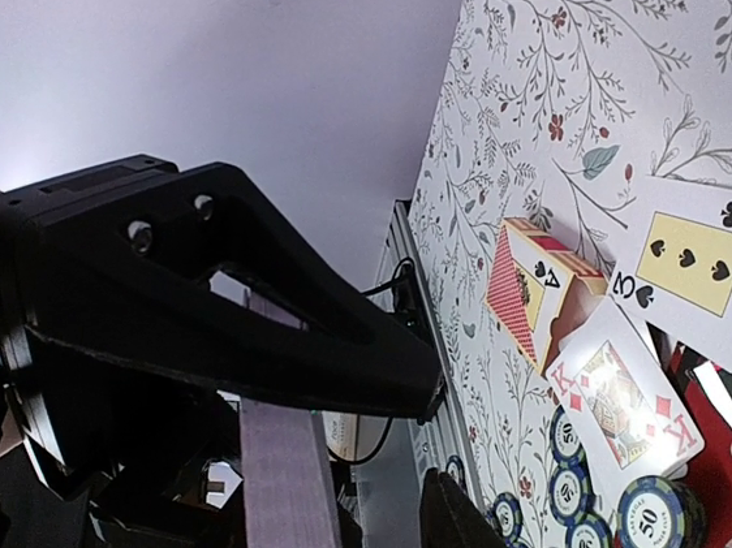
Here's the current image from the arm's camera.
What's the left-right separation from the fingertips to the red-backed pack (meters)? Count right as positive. +0.110
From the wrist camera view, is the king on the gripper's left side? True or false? false
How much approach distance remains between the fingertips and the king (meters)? 0.069
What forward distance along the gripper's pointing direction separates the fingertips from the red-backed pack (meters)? 0.145
